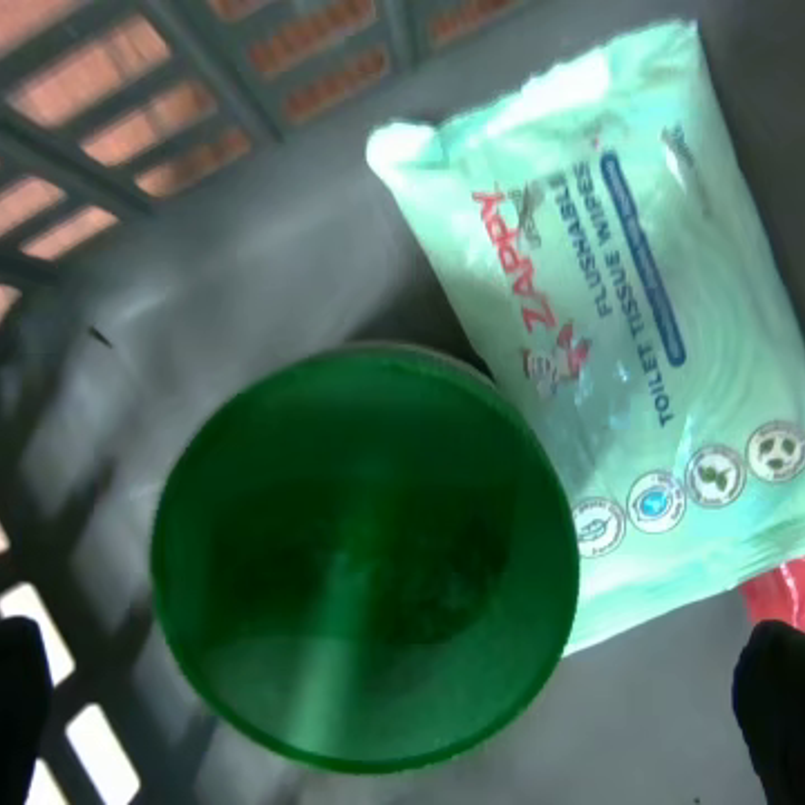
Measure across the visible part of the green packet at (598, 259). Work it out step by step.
True size ≈ 12.8 cm
Edges: (527, 83), (730, 587)
Apparent size = √((730 - 527)² + (587 - 83)²) = 543 px
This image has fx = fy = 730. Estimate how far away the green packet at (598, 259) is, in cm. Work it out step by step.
Distance from the camera = focal length · true size / apparent size = 730 · 12.8 / 543 = 17.2 cm
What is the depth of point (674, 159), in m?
0.161
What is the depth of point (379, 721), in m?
0.112
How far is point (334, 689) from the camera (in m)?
0.112
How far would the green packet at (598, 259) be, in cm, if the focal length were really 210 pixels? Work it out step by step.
Distance from the camera = focal length · true size / apparent size = 210 · 12.8 / 543 = 5.0 cm
